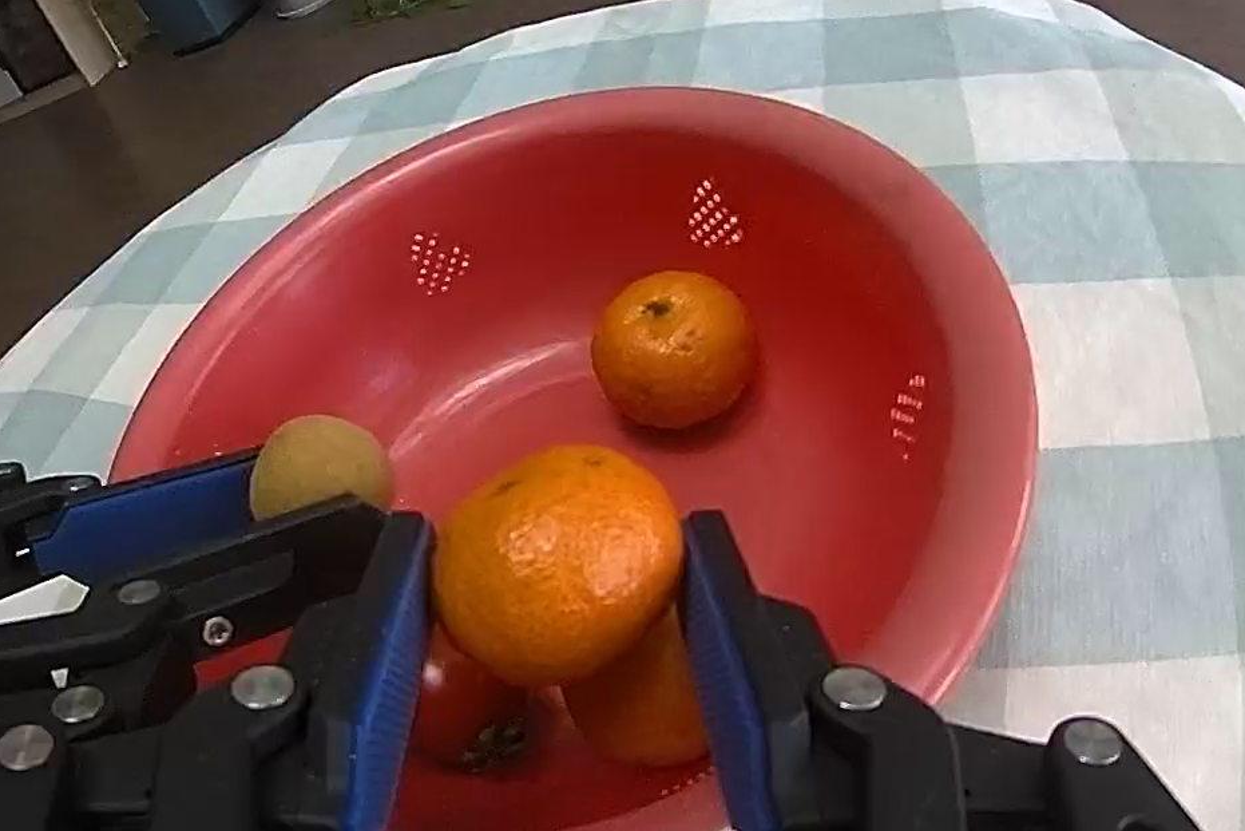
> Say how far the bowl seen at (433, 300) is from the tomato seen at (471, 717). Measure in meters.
About 0.126 meters.
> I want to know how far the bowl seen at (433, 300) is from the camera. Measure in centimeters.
About 23.4 centimeters.
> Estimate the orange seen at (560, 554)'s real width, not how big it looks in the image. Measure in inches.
About 1.4 inches.
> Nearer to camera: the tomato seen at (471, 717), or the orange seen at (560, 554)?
The orange.
